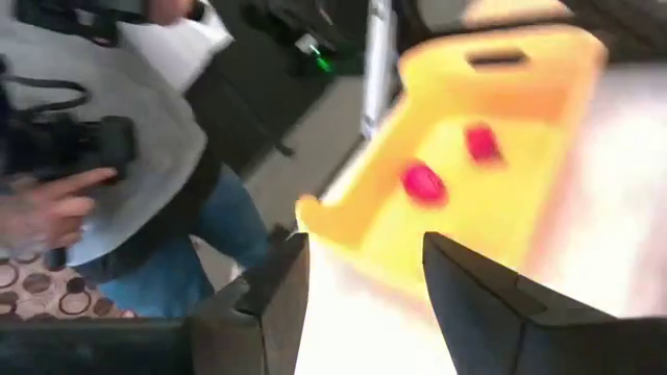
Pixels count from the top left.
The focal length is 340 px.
What is the lateral distance, with direction, from the gripper tips to the orange tray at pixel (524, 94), in inches? right 5in
How far must you still advance to be level with the orange tray, in inches? about 7in
